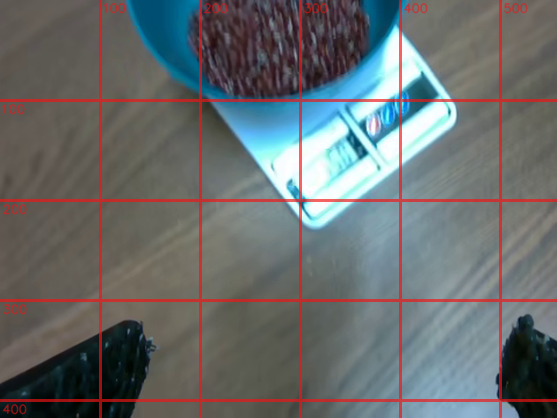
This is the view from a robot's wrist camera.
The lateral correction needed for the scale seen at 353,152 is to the right.
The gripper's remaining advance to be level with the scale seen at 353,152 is 21.4 centimeters.
